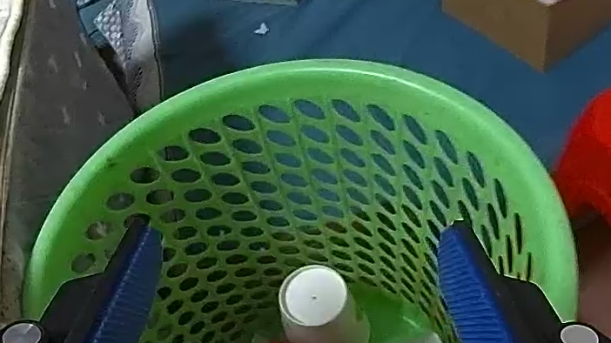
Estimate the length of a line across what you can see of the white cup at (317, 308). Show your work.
Actual span ≈ 5.7 cm
Endpoints: (280, 308), (357, 308)
Span in the image = 357 - 280 = 77 px
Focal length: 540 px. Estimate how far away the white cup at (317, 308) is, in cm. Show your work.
Distance = focal length × actual span / span in the image = 540 × 5.7 / 77 = 40.0 cm
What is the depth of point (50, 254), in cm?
25.6
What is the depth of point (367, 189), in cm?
36.6
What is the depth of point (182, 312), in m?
0.358
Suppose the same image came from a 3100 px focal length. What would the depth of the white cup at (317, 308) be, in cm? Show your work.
Distance = focal length × actual span / span in the image = 3100 × 5.7 / 77 = 229.5 cm
